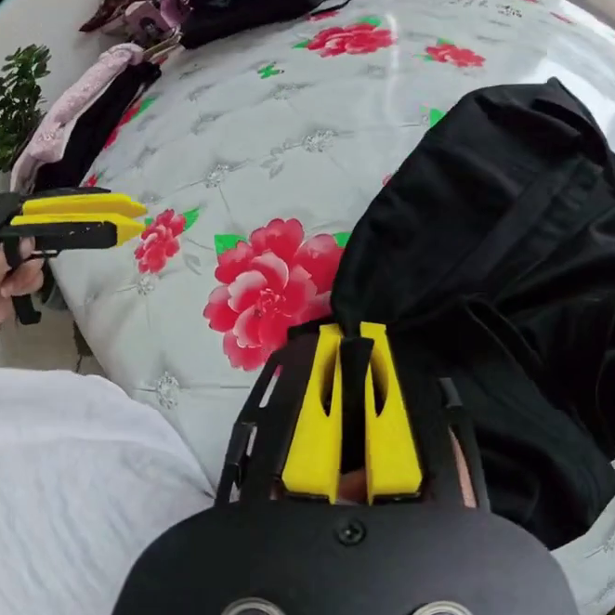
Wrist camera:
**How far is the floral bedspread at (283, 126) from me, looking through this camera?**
269 millimeters

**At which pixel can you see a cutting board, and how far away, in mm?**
not in the image

